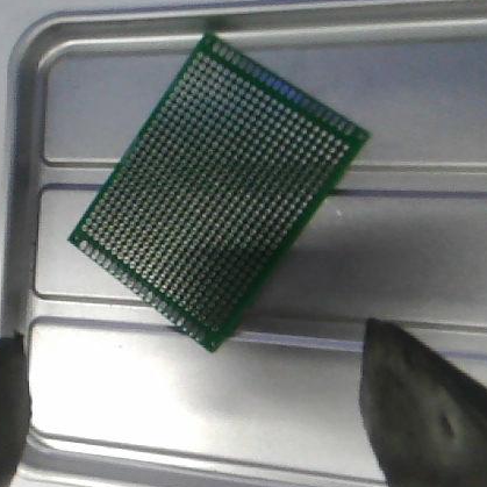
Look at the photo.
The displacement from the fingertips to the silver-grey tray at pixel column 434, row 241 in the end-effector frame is 3 inches right, 0 inches up and 2 inches forward.
